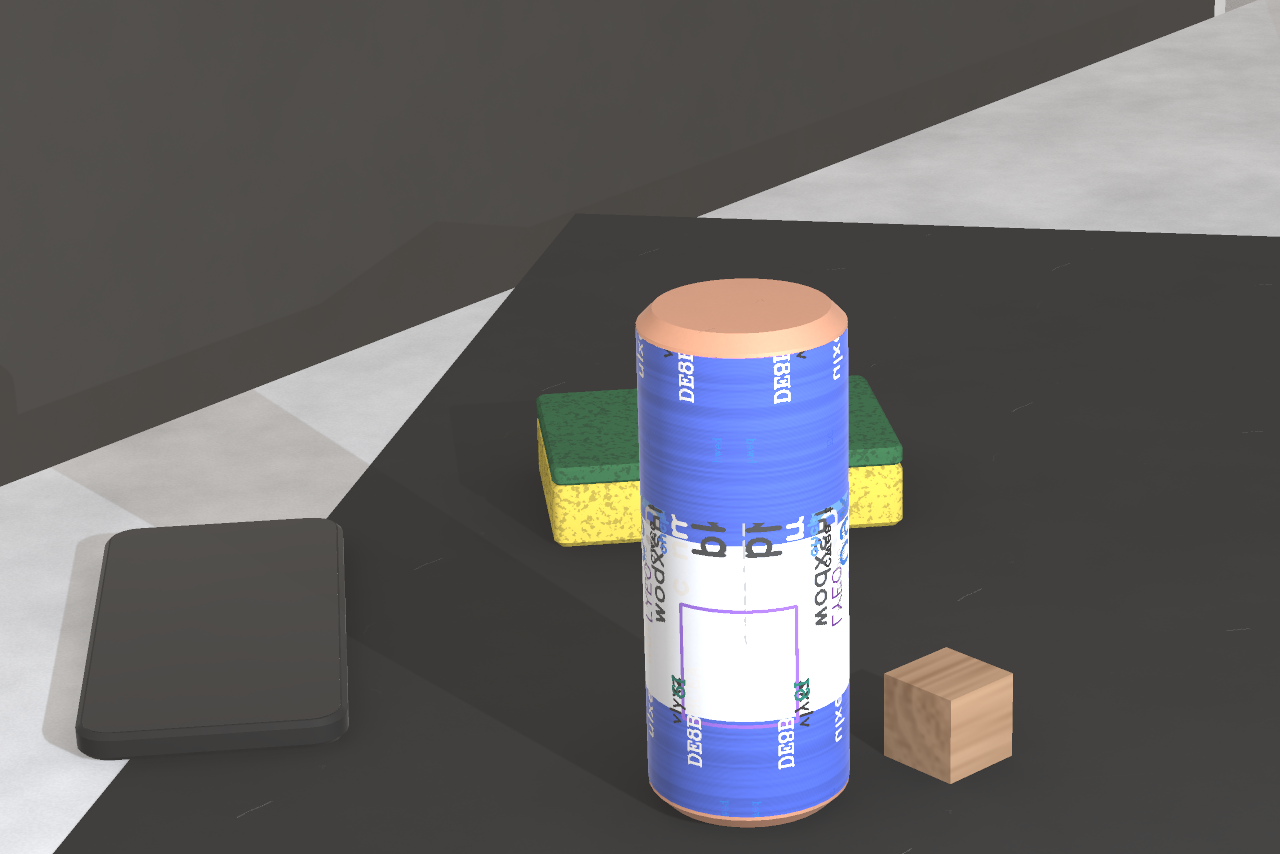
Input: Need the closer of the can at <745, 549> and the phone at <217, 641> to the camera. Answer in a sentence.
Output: Out of the can at <745, 549> and the phone at <217, 641>, closest to the camera is the can.
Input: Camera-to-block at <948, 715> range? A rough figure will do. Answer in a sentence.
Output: The camera sees the block at <948, 715> at a depth of 0.81 m.
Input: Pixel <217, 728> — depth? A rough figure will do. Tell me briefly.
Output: Looking through the camera, pixel <217, 728> is about 0.84 m away.
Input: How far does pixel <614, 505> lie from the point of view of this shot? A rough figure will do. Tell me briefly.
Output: The scene depth at pixel <614, 505> is 0.97 m.
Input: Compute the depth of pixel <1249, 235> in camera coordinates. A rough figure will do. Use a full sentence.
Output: The distance between the camera and pixel <1249, 235> comes out to 1.28 m.
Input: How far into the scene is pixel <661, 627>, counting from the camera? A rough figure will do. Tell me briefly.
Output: The z-distance from the camera to pixel <661, 627> is 0.78 m.
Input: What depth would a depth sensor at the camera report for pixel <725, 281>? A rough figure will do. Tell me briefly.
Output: The distance from the camera to pixel <725, 281> is 0.79 m.
